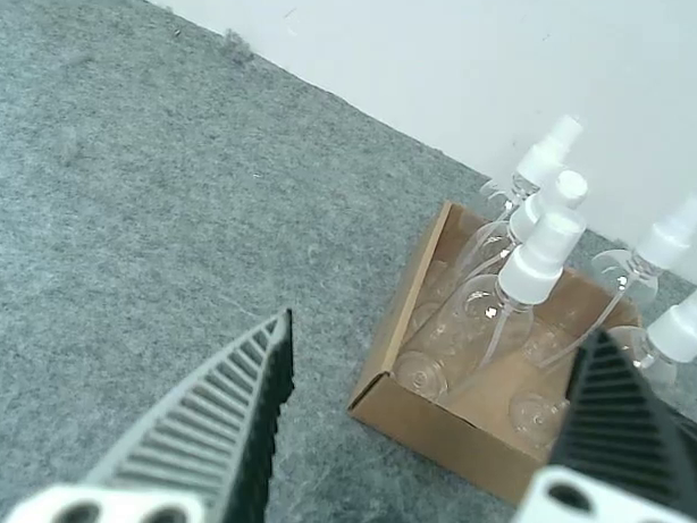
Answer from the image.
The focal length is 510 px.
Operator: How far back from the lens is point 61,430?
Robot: Along the camera's viewing axis, point 61,430 is 24.1 cm out.
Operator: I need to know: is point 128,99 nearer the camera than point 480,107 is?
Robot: yes
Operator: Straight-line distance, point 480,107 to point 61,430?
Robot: A straight line from point 480,107 to point 61,430 would be 45.2 cm long.
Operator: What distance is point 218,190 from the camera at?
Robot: The depth of point 218,190 is 38.5 cm.
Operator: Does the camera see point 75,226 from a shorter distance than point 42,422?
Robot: no
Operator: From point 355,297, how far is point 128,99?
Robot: Measured in 3D, the distance from point 355,297 to point 128,99 is 24.3 cm.
